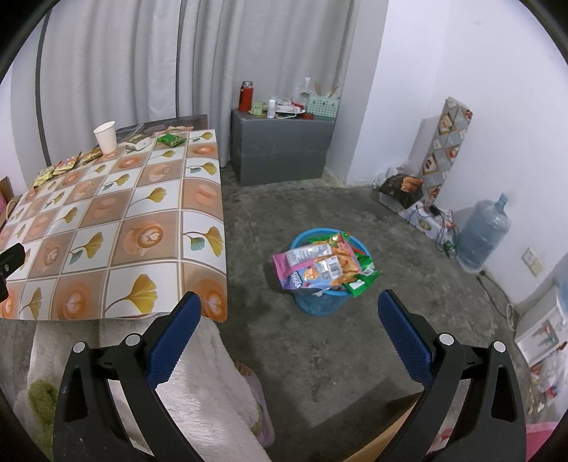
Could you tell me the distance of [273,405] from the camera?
0.476m

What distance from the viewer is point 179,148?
1.598 ft

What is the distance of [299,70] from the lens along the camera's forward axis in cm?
114.7

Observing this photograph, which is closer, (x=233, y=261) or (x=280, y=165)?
(x=233, y=261)

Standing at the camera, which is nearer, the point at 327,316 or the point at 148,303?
the point at 148,303

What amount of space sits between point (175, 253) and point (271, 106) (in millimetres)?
1043

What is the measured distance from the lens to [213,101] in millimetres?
1056

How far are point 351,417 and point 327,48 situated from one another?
1895 millimetres

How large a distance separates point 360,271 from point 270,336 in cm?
35.0

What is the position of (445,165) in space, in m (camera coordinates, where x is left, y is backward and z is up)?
(-0.956, -1.058, 0.426)

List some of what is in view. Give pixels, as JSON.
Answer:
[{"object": "basket", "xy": [321, 300]}]

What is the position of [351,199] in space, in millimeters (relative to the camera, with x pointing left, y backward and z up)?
(-376, -1306, 215)

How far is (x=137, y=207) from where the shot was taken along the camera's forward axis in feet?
0.972

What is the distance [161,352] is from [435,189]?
152.4 cm

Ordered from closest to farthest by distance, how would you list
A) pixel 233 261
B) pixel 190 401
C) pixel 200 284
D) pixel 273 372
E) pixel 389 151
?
pixel 190 401 < pixel 200 284 < pixel 273 372 < pixel 233 261 < pixel 389 151

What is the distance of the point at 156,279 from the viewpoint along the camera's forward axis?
0.697 ft

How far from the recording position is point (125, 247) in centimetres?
23.4

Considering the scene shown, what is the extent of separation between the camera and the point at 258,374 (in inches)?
21.48
